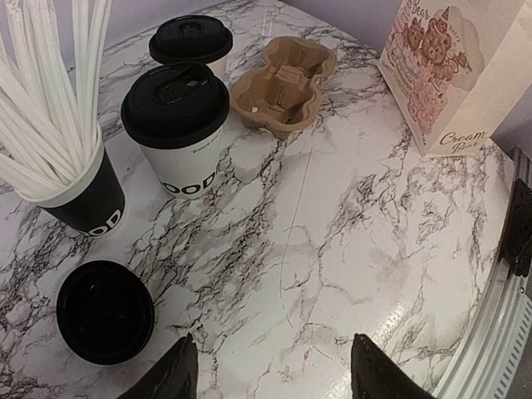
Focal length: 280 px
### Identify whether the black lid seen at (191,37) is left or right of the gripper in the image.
Left.

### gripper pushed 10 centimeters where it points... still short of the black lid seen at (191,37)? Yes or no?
Yes.

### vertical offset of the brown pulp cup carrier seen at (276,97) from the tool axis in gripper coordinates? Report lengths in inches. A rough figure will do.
The gripper should go 3 inches up.

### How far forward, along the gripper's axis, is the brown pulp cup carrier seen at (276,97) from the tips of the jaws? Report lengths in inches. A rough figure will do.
I'd say 13 inches.

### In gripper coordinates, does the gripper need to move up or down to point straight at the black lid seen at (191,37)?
Shift up.

